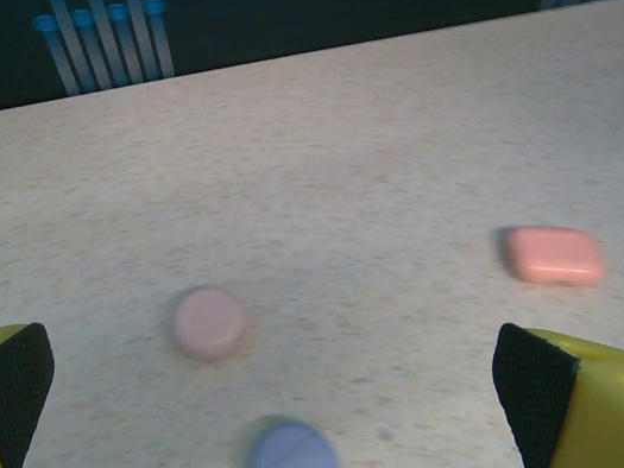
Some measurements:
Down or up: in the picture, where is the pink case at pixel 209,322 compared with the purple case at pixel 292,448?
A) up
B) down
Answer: A)
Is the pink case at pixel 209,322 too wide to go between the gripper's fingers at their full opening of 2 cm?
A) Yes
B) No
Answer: A)
